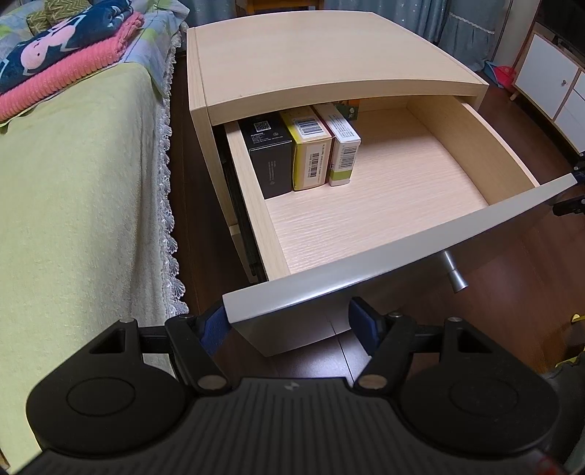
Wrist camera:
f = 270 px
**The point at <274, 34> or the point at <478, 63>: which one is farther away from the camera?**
the point at <478, 63>

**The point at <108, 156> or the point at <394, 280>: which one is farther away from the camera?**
the point at <108, 156>

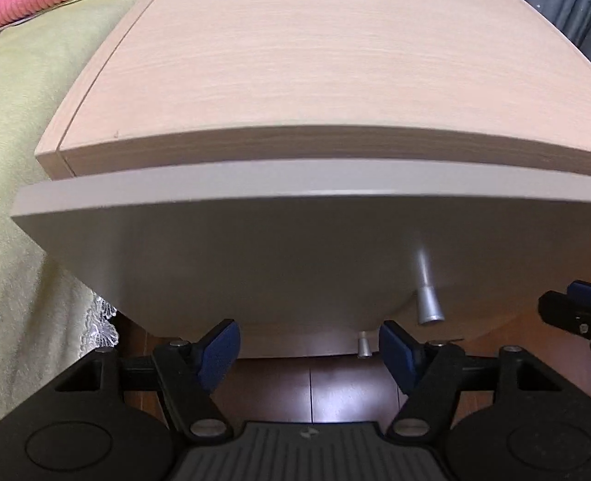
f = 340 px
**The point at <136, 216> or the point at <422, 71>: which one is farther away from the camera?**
the point at <422, 71>

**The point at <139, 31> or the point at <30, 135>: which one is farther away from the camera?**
the point at <30, 135>

